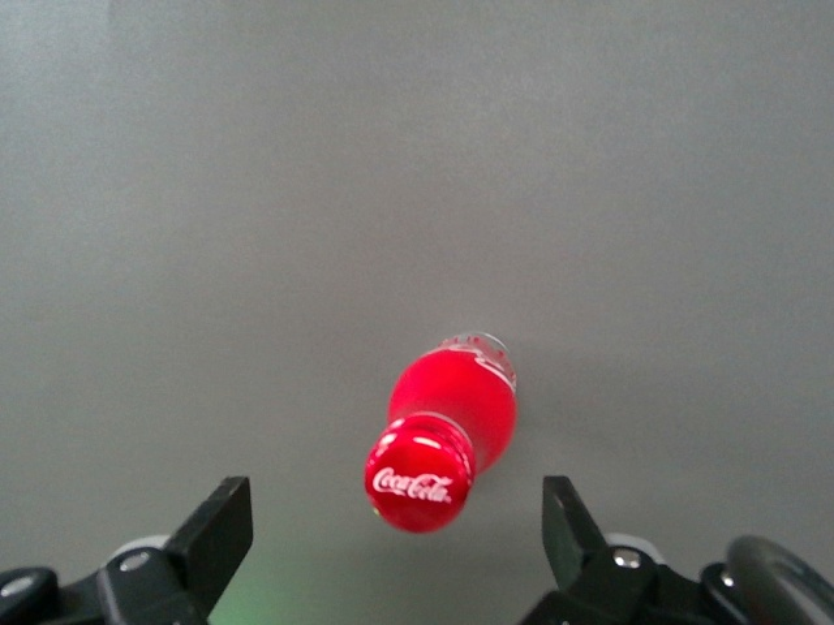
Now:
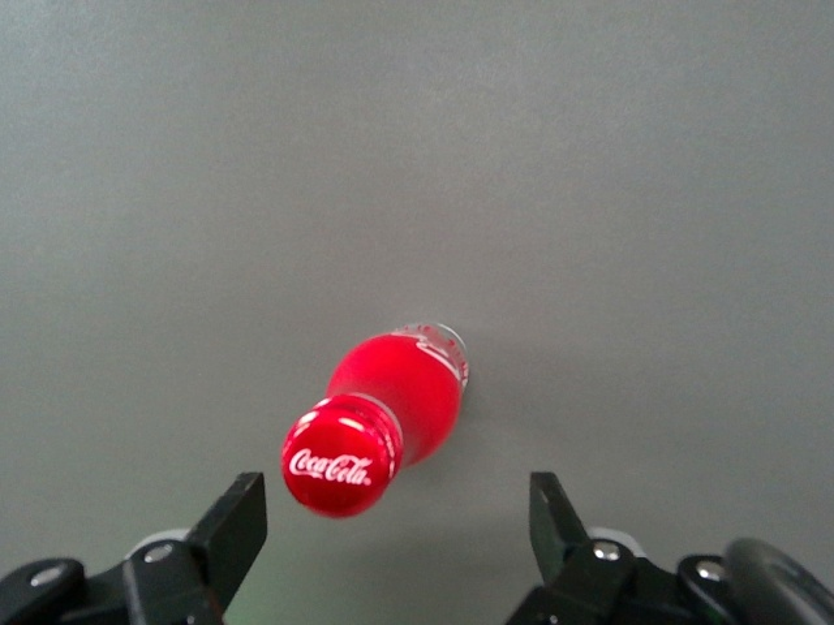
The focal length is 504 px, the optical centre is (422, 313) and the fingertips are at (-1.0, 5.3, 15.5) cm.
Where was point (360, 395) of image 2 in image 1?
[433, 414]
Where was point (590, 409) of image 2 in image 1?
[637, 418]
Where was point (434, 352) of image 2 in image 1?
[492, 367]
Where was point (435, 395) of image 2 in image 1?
[497, 410]
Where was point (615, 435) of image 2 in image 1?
[662, 444]
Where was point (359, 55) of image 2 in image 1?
[404, 70]
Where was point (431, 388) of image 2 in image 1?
[494, 404]
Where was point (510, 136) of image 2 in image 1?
[555, 147]
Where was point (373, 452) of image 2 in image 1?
[452, 471]
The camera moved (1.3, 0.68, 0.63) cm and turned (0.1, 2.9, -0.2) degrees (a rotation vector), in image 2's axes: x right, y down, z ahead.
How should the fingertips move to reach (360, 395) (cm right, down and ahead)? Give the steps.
Same point in image 1: (433, 414)
Lens distortion: small
Without the rotation = (433, 414) rotated by (-0.1, -2.9, 0.2) degrees = (407, 415)
Disparity in x = 407 - 360 = 47 px
Pixels from centre = 407 - 422 = -15 px
Depth = (focal length × move right - pixels from centre × move ahead) / disparity = (504 × 1.3 - (-15) × 0.63) / 47 = (655.2 - (-9.45)) / 47 = 664.65 / 47 = 14.1 cm
Right of the camera = (x - centre x) × depth / focal length = (360 - 422) × 14.1 / 504 = -1.7 cm
Down from the camera = (y - centre y) × depth / focal length = (395 - 313) × 14.1 / 504 = 2.3 cm
From the fingertips = (right, down, depth) - fingertips = (-1.7, 2.3, 14.1) - (-1.0, 5.3, 15.5) = (-0.7, -3.0, -1.4) cm
Between the fingers? no
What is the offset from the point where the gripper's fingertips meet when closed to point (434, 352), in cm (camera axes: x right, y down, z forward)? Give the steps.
Same point in image 1: (492, 367)
Lens distortion: small
Without the rotation = (492, 367) rotated by (-0.1, -2.9, 0.2) degrees = (466, 368)
Disparity in x = 466 - 434 = 32 px
Pixels from centre = 466 - 422 = 44 px
Depth = (focal length × move right - pixels from centre × move ahead) / disparity = (504 × 1.3 - 44 × 0.63) / 32 = (655.2 - 27.72) / 32 = 627.48 / 32 = 19.6 cm
Right of the camera = (x - centre x) × depth / focal length = (434 - 422) × 19.6 / 504 = 0.5 cm
Down from the camera = (y - centre y) × depth / focal length = (352 - 313) × 19.6 / 504 = 1.5 cm
From the fingertips = (right, down, depth) - fingertips = (0.5, 1.5, 19.6) - (-1.0, 5.3, 15.5) = (1.5, -3.8, 4.1) cm
Between the fingers? no
